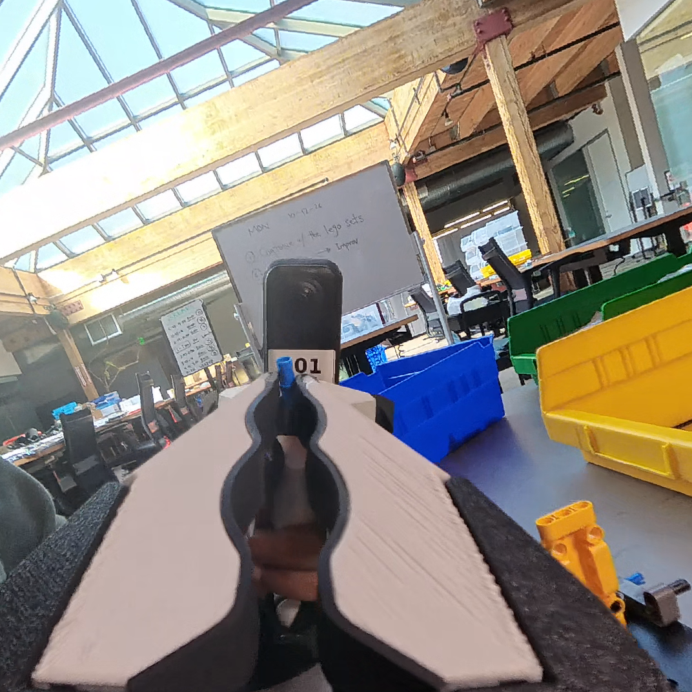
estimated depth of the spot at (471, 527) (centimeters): 8.5
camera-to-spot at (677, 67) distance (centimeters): 570.5
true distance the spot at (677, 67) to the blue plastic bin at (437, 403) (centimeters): 639.4
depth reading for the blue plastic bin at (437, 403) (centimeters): 58.4
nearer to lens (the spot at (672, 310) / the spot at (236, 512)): spot at (236, 512)
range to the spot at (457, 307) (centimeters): 275.3
